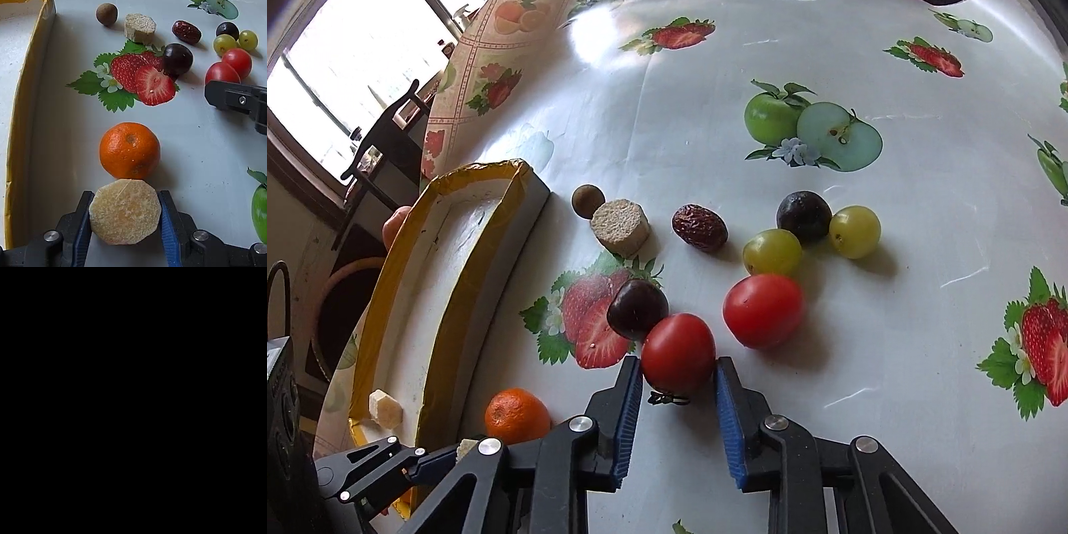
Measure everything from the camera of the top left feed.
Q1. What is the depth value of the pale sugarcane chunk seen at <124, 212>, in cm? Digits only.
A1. 9.8

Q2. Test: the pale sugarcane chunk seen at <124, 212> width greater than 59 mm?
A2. Nope.

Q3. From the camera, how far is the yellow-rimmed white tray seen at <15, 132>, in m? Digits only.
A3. 0.100

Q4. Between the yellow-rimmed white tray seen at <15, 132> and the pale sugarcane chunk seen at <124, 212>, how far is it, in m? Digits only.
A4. 0.071

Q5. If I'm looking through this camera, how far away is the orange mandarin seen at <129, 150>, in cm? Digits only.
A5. 11.1

